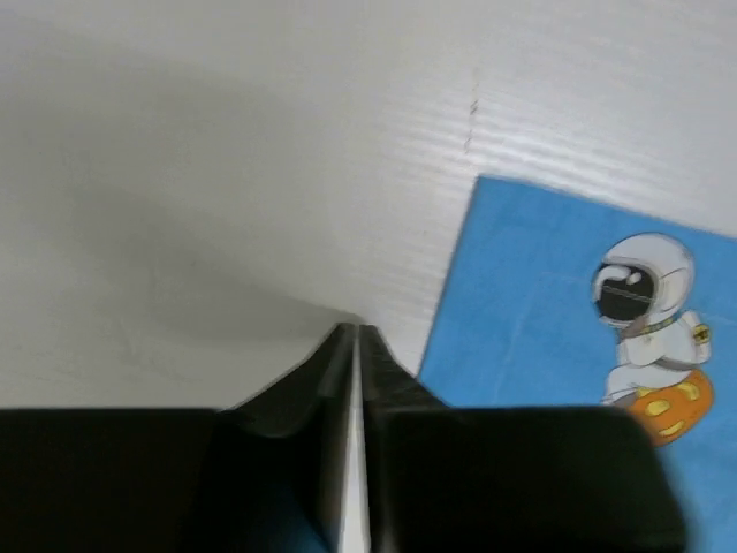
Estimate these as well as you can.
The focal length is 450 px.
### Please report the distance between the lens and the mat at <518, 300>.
Around 15.1 centimeters.

